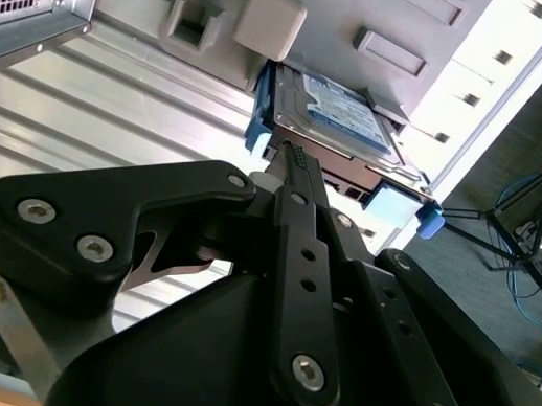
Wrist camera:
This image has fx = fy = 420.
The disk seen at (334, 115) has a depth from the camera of 25.8 centimetres.
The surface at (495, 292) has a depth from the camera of 156.4 centimetres.
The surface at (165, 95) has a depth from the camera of 35.9 centimetres.
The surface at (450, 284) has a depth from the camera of 154.5 centimetres.
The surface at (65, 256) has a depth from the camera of 6.8 centimetres.
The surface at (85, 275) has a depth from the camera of 6.7 centimetres.
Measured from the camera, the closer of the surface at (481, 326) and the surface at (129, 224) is the surface at (129, 224).
